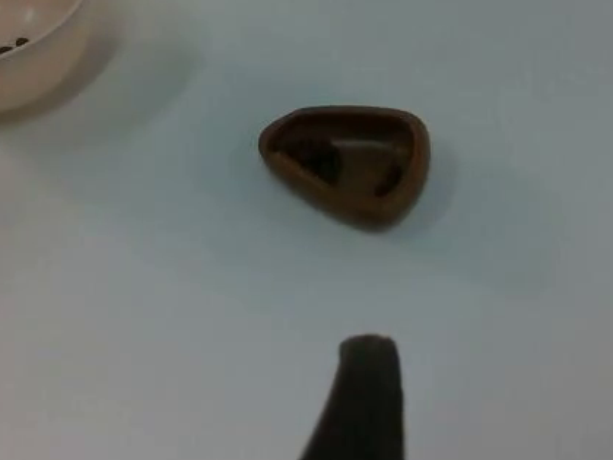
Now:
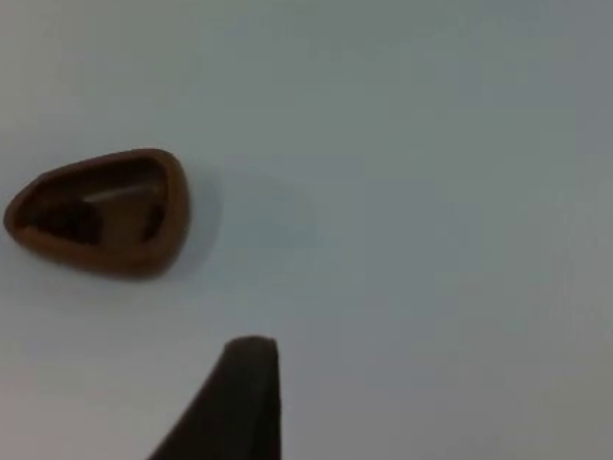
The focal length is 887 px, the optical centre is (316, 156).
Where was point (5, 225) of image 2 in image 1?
[258, 146]
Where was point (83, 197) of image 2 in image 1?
[331, 140]
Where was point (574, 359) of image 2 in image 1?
out of view
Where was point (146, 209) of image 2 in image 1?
[386, 166]
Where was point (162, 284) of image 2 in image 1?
[386, 238]
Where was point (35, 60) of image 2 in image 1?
[316, 7]
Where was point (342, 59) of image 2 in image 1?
[611, 72]
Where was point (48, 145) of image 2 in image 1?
[310, 85]
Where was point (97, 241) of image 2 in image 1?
[335, 182]
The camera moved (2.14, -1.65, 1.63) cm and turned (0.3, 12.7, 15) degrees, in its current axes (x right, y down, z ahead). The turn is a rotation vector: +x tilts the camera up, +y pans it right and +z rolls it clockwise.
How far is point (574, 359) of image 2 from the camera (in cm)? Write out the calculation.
Match in image 1: out of view, so can't triangulate
Depth ≈ 41.9 cm
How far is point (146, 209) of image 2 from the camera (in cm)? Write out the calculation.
Match in image 1: (386, 166)
Lens distortion: small
Corrected for the turn = (386, 166) rotated by (-0.3, -12.7, -15) degrees = (191, 178)
Parallax in x = 191 − 146 = 45 px
Pixels from centre = 191 − 316 = -125 px
Depth = (focal length × move right − pixels from centre × move ahead) ÷ parallax = (887 × 2.14 − (-125) × 1.63) ÷ 45 = (1898.18 − (-203.75)) ÷ 45 = 2101.93 ÷ 45 = 46.7 cm
